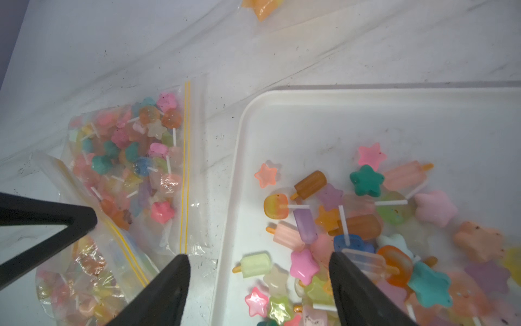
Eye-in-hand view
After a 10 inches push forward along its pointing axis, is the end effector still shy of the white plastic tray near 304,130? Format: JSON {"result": false}
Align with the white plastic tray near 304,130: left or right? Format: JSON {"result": "right"}
